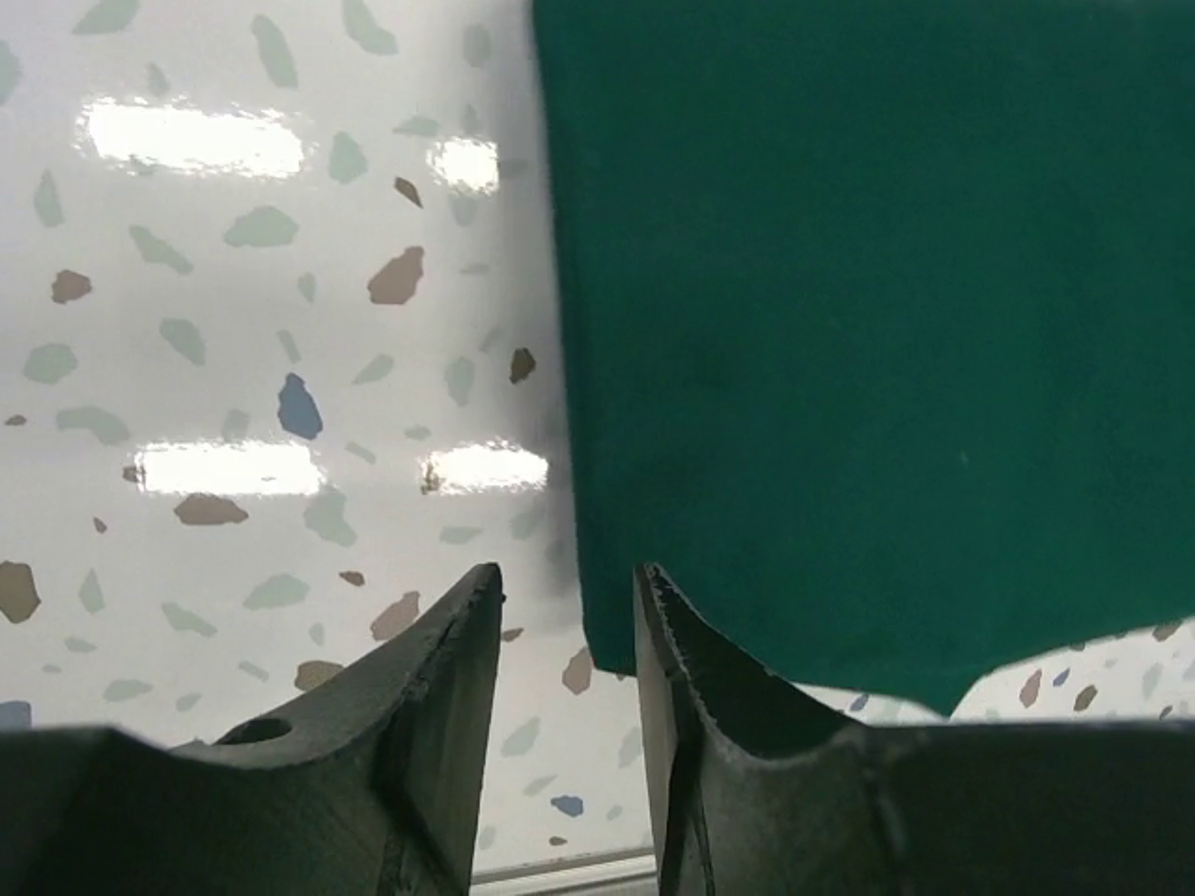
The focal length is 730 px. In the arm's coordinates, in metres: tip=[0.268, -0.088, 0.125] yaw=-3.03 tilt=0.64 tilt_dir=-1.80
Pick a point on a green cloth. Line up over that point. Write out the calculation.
Green cloth: at (878, 238)
Spot straight below the gripper: (502, 446)
Error right in the picture ≈ 0.137 m
Error up in the picture ≈ 0.073 m
Picture right, in the arm's axes = (cos(yaw), sin(yaw)) = (cos(-3.03), sin(-3.03)) = (-0.994, -0.111)
Picture up, in the arm's axes = (-sin(yaw), cos(yaw)) = (0.111, -0.994)
Move = error right * picture right + error up * picture up = 0.137 * (-0.994, -0.111) + 0.073 * (0.111, -0.994) = (-0.128, -0.088) m
New position = tip + move = (0.268, -0.088) + (-0.128, -0.088) = (0.140, -0.176) m
Distance to move = sqrt((-0.128)^2 + (-0.088)^2) = 0.155 m
Already lined up (within 0.02 m)? 0.155 >= 0.02, so no
